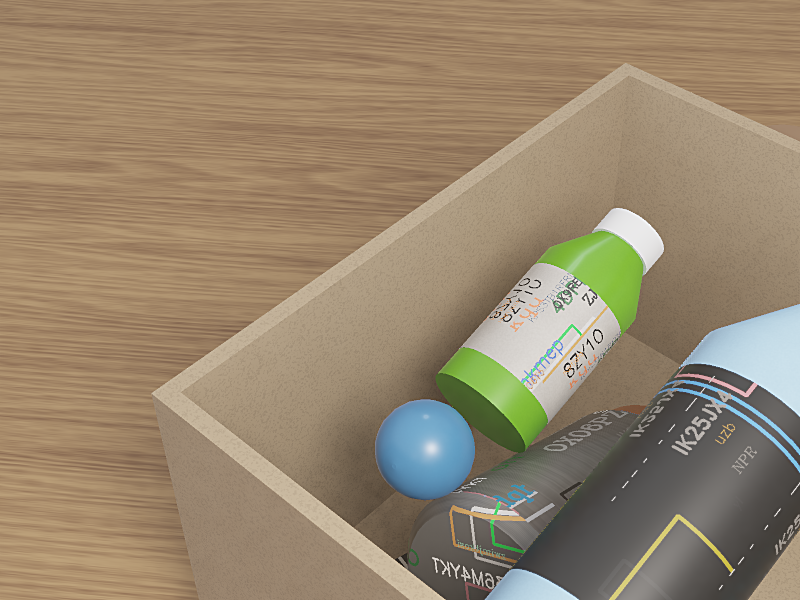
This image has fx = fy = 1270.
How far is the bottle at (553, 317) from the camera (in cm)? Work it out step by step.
True size: about 4.8 cm
Edges: (515, 285), (601, 359)
Size in the image = sqrt((601 - 515)^2 + (359 - 285)^2) = 113 px
Distance = focal length * true size / size in the image = 1270 * 4.8 / 113 = 53.9 cm
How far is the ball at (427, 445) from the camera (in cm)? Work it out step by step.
True size: about 3.9 cm
Edges: (389, 484), (459, 414)
Size in the image = sqrt((459 - 389)^2 + (484 - 414)^2) = 99 px
Distance = focal length * true size / size in the image = 1270 * 3.9 / 99 = 50.0 cm
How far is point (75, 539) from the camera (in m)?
0.64
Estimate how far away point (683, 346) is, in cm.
70.3
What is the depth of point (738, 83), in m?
0.92
